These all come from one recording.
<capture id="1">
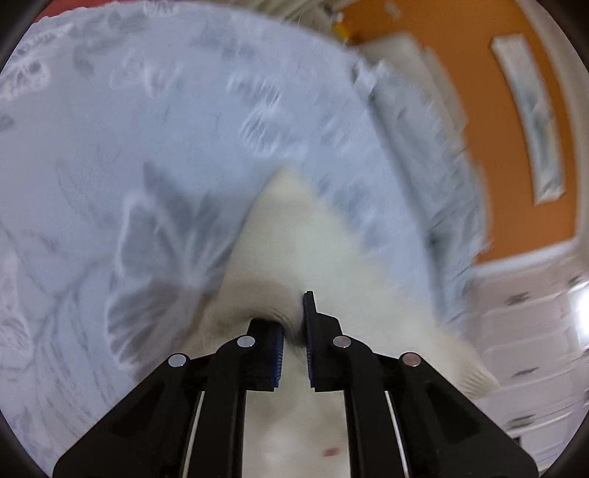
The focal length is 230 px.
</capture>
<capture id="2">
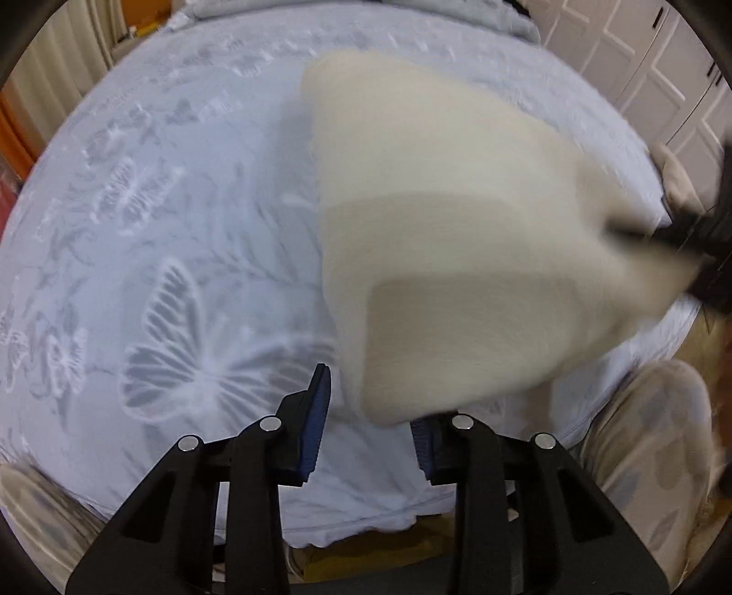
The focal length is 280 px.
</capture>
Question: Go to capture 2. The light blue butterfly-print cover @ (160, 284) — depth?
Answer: 6.2 inches

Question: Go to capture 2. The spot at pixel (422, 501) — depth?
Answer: 5.4 inches

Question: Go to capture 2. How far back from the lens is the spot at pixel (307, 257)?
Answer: 6.9 inches

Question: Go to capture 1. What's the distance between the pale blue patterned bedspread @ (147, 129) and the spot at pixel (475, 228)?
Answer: 69.2 inches

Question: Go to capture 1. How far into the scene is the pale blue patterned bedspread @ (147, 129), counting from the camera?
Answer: 5.2 inches

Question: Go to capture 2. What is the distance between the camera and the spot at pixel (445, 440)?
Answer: 2.8 inches

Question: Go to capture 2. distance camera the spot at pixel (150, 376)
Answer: 5.3 inches

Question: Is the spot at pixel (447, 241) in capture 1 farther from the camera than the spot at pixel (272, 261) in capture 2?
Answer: Yes

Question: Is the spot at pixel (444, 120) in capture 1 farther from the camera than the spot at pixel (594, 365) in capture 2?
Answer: Yes

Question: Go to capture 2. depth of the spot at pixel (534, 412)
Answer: 6.1 inches

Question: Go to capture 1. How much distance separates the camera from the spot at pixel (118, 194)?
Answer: 4.4 inches

